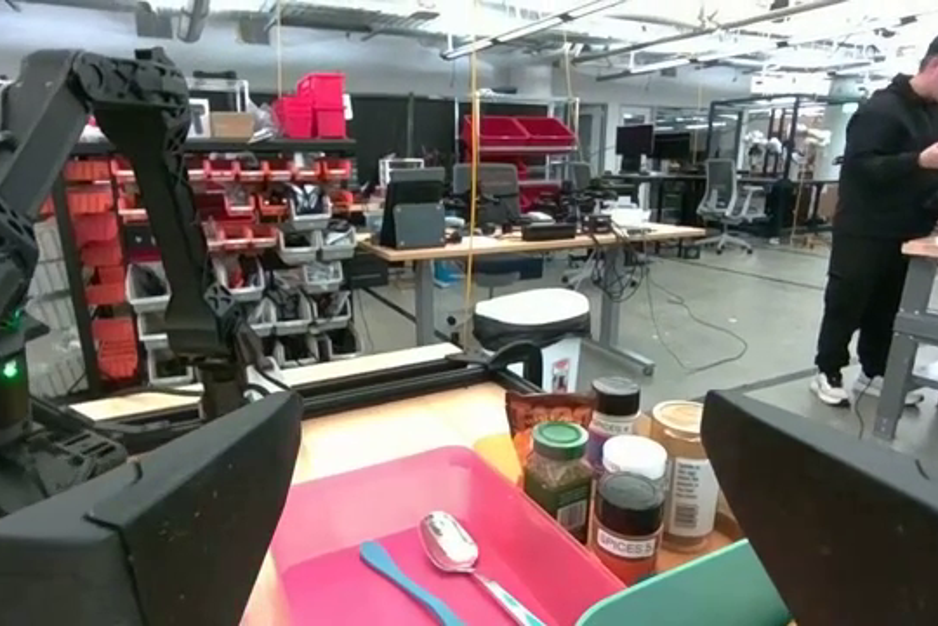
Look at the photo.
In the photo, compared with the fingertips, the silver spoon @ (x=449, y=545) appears lower.
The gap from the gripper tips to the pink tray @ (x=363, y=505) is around 15.9 inches.
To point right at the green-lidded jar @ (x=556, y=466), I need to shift 2.9 inches right and 8.0 inches down.
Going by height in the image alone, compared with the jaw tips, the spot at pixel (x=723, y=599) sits lower.
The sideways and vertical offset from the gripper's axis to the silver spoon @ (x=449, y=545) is 0.3 inches left and 11.0 inches down.
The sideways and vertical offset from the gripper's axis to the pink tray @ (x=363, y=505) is 3.2 inches left and 10.3 inches down.
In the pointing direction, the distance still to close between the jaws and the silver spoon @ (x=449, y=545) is 10.5 inches.
